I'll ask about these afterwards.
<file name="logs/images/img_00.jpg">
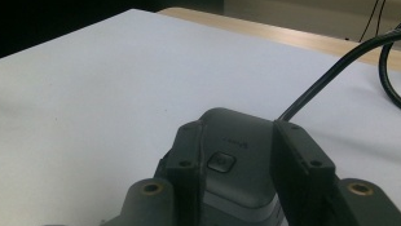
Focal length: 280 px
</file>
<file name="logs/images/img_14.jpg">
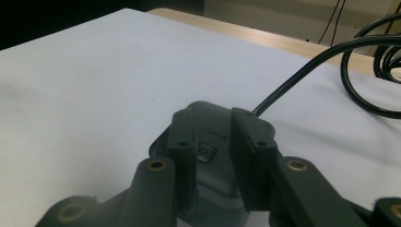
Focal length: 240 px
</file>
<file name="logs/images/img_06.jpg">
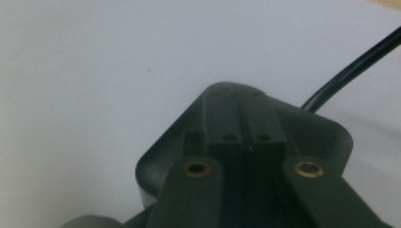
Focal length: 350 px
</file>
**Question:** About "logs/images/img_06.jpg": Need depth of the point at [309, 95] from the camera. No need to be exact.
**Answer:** 22 centimeters

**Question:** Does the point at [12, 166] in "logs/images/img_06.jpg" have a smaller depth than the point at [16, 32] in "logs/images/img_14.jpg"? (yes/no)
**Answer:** Yes

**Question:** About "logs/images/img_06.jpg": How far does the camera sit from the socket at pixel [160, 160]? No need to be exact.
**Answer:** 10 centimeters

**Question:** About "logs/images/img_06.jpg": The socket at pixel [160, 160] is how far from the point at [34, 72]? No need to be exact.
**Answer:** 19 centimeters

